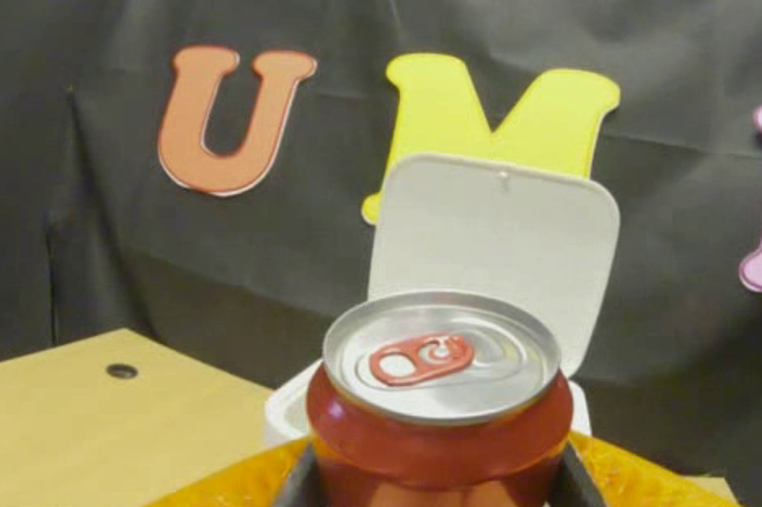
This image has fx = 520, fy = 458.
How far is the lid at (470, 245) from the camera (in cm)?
43.1
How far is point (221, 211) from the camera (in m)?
0.861
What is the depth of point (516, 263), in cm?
41.4
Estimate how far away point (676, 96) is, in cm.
68.0
